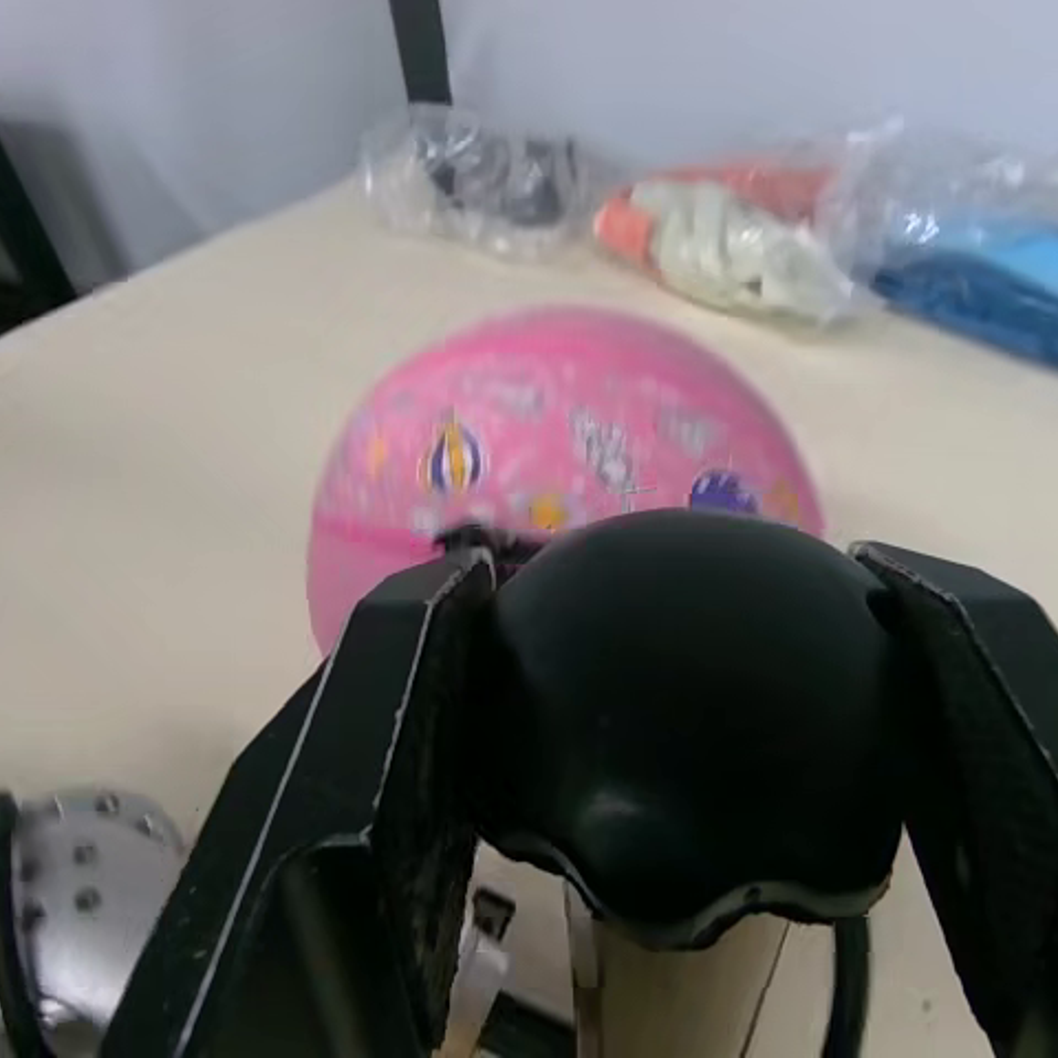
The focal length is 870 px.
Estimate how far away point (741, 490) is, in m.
0.264
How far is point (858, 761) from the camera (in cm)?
7.1
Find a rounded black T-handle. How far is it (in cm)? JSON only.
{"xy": [691, 677], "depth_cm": 7.2}
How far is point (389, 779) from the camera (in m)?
0.062
